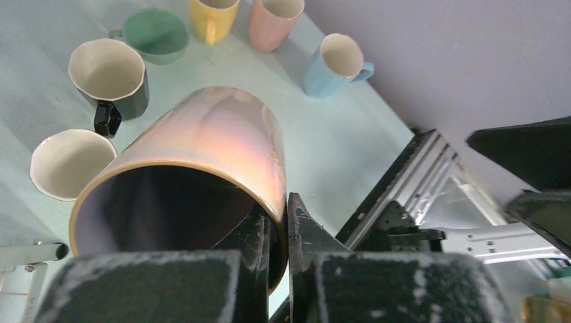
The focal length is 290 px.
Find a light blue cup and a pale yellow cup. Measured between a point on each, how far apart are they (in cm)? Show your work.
Light blue cup: at (338, 67), depth ≈ 51.5 cm
Pale yellow cup: at (213, 13), depth ≈ 43.7 cm
Offset in the image plane ≈ 21.2 cm
Depth offset = 51.5 − 43.7 = 7.8 cm
Total distance = √(offset in the image plane² + depth offset²) = √(21.2² + 7.8²) = 22.6 cm
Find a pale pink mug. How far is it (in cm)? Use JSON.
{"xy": [270, 23], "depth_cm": 47.4}
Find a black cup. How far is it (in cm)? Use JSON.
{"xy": [106, 68], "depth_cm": 37.3}
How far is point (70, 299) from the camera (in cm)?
3.1
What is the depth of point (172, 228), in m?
0.159
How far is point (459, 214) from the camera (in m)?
0.631
